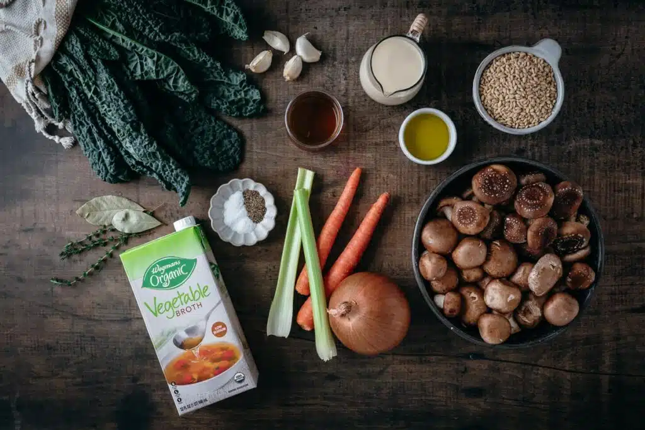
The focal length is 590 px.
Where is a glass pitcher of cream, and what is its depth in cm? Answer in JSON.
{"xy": [395, 66], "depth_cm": 69.4}
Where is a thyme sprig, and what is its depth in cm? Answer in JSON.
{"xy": [98, 264], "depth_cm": 74.7}
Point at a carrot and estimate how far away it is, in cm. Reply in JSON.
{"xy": [346, 259], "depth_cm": 72.4}
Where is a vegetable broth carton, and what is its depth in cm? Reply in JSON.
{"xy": [190, 317], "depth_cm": 68.7}
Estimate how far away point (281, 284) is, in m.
0.735
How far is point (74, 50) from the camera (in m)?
0.677
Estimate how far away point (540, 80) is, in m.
0.705
